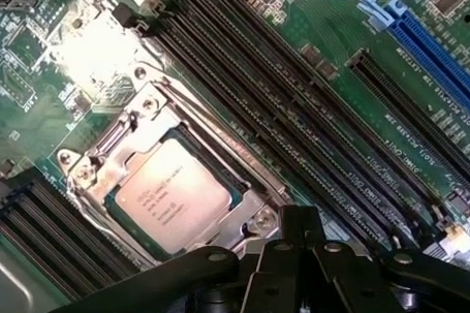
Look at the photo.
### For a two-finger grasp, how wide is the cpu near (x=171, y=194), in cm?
3.8 centimetres

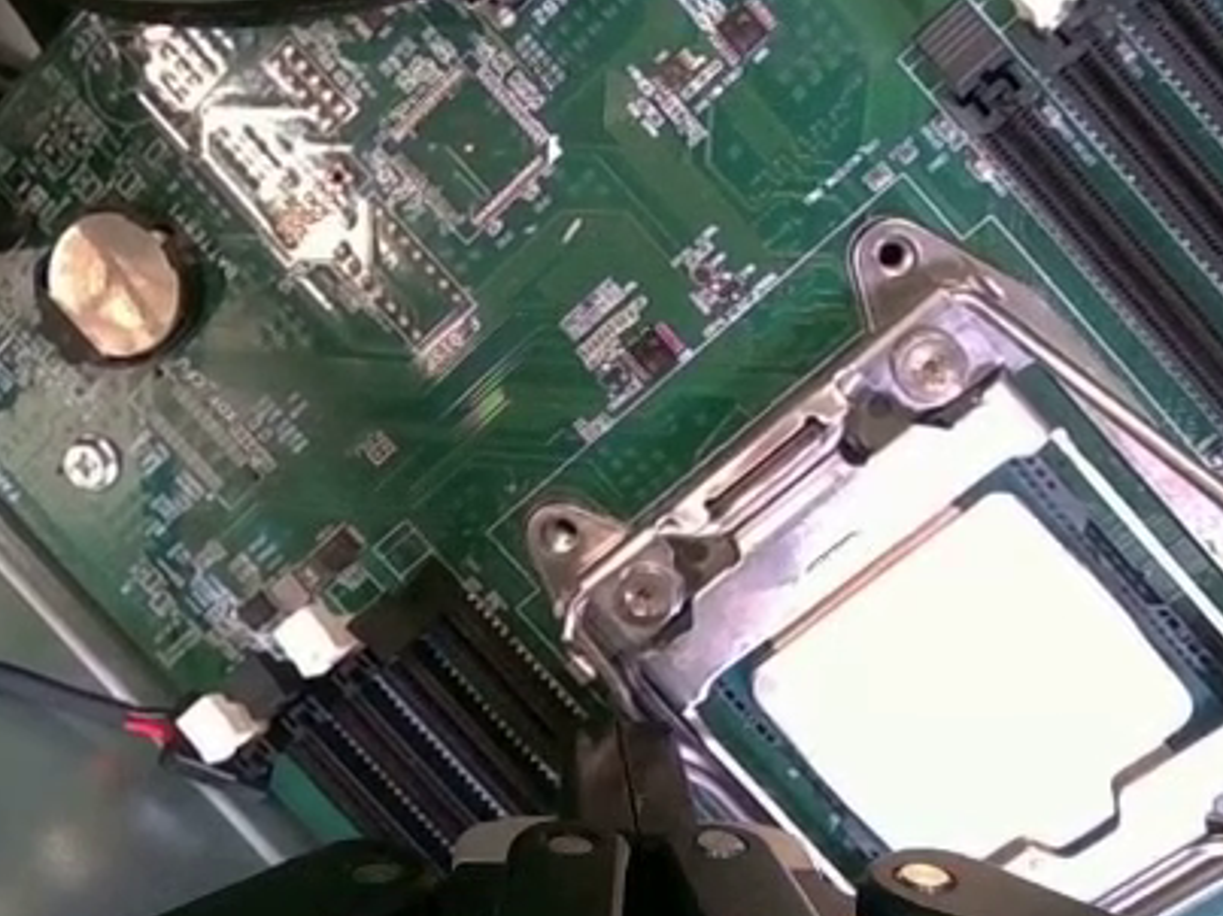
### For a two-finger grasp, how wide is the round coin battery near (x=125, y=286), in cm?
2.1 centimetres

